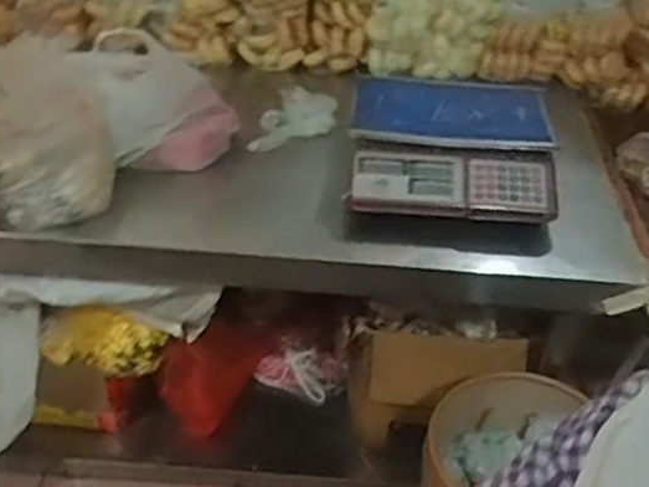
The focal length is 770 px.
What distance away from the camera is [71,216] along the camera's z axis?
1.152 meters

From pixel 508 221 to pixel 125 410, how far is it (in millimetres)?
892

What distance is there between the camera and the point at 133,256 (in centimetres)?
116.0

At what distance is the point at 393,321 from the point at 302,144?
36.4cm

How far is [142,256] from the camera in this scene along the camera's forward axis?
3.796 ft

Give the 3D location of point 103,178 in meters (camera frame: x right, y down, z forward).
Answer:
(-0.337, -0.100, 1.198)

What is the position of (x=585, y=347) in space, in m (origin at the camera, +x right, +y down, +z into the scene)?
(0.524, 0.208, 1.533)

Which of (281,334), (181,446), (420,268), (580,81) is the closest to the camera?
(420,268)

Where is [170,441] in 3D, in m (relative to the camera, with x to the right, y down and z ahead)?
(-0.322, 0.415, 1.637)

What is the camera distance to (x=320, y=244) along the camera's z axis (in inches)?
46.22

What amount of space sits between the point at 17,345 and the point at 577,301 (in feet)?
3.331

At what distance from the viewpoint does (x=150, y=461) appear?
1.612 metres

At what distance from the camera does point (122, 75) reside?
1277 millimetres

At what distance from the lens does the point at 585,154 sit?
1515 mm

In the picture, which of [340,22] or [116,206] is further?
[340,22]

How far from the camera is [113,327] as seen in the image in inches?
57.44

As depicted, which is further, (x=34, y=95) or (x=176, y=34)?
(x=176, y=34)

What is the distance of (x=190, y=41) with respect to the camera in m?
1.564

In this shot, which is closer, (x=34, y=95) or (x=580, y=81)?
(x=34, y=95)

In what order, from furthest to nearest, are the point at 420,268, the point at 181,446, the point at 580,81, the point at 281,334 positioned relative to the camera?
the point at 281,334
the point at 181,446
the point at 580,81
the point at 420,268

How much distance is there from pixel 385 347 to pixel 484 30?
0.639 meters

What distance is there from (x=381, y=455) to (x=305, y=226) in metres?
0.619

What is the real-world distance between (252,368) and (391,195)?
697 millimetres
